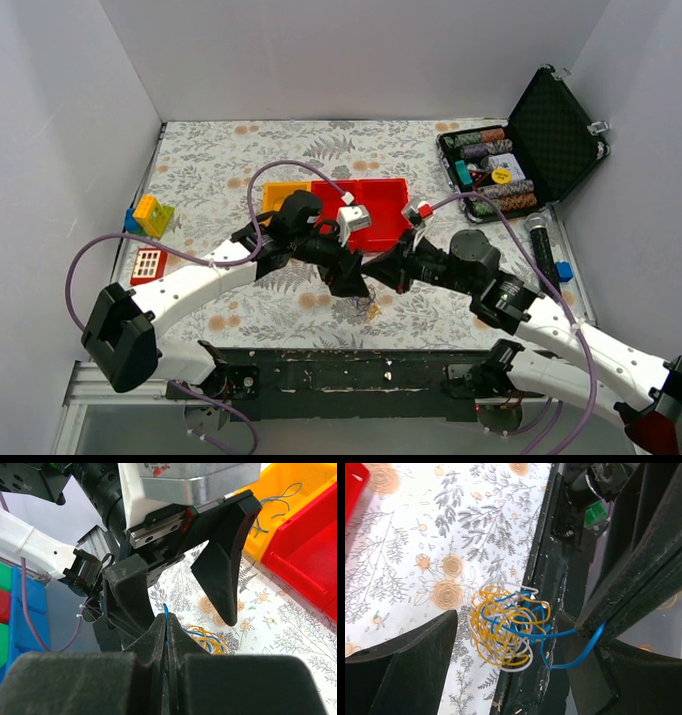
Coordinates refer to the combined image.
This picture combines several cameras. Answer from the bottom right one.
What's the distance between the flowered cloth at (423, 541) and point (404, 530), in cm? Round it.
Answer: about 3 cm
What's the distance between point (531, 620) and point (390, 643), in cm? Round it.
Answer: about 27 cm
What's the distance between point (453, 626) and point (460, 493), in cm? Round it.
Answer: about 24 cm
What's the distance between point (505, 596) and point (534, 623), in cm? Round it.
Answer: about 7 cm
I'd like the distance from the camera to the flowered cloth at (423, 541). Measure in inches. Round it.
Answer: about 11 in
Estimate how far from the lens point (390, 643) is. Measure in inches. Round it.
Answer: about 3 in
